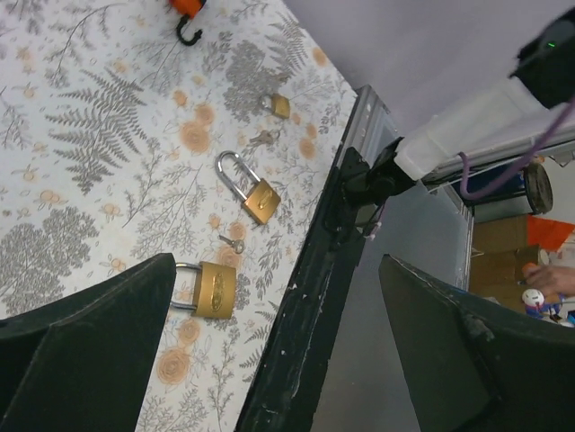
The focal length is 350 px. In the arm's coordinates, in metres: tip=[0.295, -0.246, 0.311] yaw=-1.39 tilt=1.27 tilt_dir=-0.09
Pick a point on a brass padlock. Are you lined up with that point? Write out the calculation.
Brass padlock: pixel (214, 287)
Where the gripper would land, going straight down: (93, 297)
Error right in the picture ≈ 0.132 m
Error up in the picture ≈ 0.020 m
Picture right, in the arm's axes = (cos(yaw), sin(yaw)) = (cos(-1.39), sin(-1.39)) = (0.180, -0.984)
Picture up, in the arm's axes = (-sin(yaw), cos(yaw)) = (0.984, 0.180)
Move = error right * picture right + error up * picture up = 0.132 * (0.180, -0.984) + 0.020 * (0.984, 0.180) = (0.043, -0.126) m
Goal = tip + move = (0.295, -0.246) + (0.043, -0.126) = (0.338, -0.372) m
Length of the move = sqrt(0.043^2 + (-0.126)^2) = 0.133 m
Lined up (within 0.02 m)? 0.133 >= 0.02, so no
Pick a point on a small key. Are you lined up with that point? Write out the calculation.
Small key: pixel (238, 245)
Where the gripper would land, going straight down: (93, 297)
Error right in the picture ≈ 0.175 m
Error up in the picture ≈ 0.082 m
Picture right, in the arm's axes = (cos(yaw), sin(yaw)) = (cos(-1.39), sin(-1.39)) = (0.180, -0.984)
Picture up, in the arm's axes = (-sin(yaw), cos(yaw)) = (0.984, 0.180)
Move = error right * picture right + error up * picture up = 0.175 * (0.180, -0.984) + 0.082 * (0.984, 0.180) = (0.112, -0.157) m
Goal = tip + move = (0.295, -0.246) + (0.112, -0.157) = (0.407, -0.403) m
Length of the move = sqrt(0.112^2 + (-0.157)^2) = 0.193 m
Lined up (within 0.02 m)? 0.193 >= 0.02, so no
